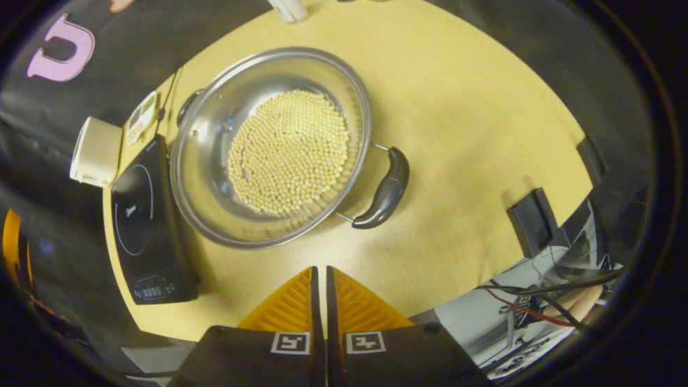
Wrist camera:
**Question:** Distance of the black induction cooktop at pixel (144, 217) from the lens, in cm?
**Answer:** 27.7 centimetres.

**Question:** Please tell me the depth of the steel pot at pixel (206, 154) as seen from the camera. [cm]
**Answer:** 27.6 centimetres.

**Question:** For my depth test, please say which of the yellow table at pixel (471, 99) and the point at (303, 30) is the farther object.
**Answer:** The point at (303, 30).

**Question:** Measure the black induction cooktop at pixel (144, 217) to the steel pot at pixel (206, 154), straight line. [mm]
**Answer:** 194 millimetres.

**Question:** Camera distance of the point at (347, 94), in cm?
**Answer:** 23.7 centimetres.

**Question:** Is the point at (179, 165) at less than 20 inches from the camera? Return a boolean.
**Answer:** True

